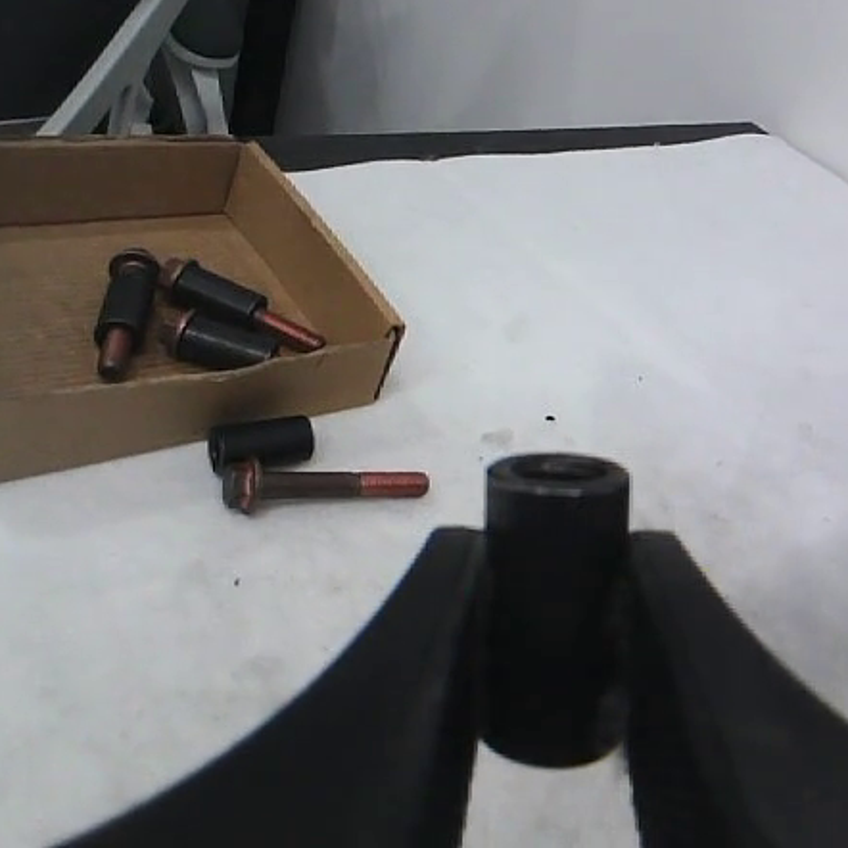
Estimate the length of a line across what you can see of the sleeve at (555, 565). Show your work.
True size ~ 3.6 cm
Endpoints: (549, 766), (559, 454)
Size in pixels = sqrt((559 - 549)**2 + (766 - 454)**2) = 312 px
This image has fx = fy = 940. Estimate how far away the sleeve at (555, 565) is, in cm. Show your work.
Distance = focal length * true size / size in pixels = 940 * 3.6 / 312 = 10.8 cm
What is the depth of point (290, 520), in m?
0.337
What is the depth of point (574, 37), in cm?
101.4
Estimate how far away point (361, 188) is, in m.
0.548
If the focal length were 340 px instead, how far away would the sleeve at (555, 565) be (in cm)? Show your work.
Distance = focal length * true size / size in pixels = 340 * 3.6 / 312 = 3.9 cm
